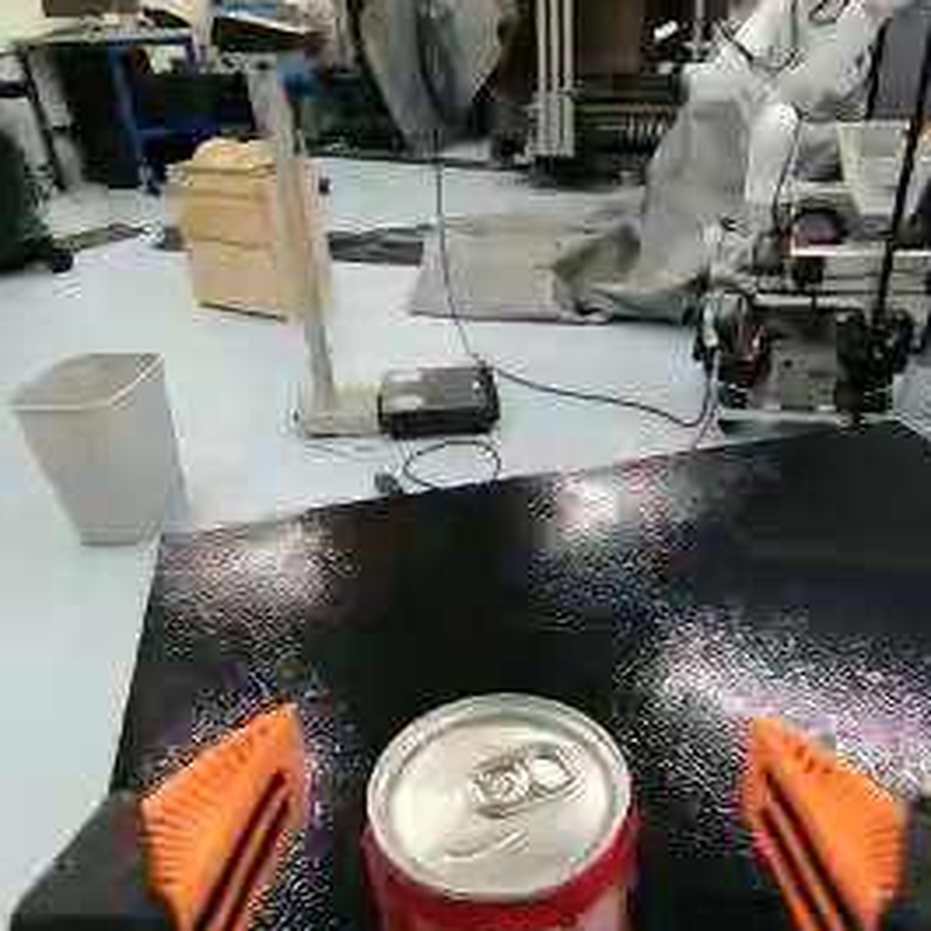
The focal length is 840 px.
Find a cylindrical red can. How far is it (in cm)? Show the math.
Location: (505, 792)
Opposite edges: (383, 920), (624, 920)
Span in pixels = 624 − 383 = 241 px
Real span ≈ 5.0 cm
Distance = focal length × real span / span in pixels = 840 × 5.0 / 241 = 17.4 cm
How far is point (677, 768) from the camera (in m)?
0.315
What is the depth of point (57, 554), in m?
1.964
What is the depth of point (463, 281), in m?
3.572
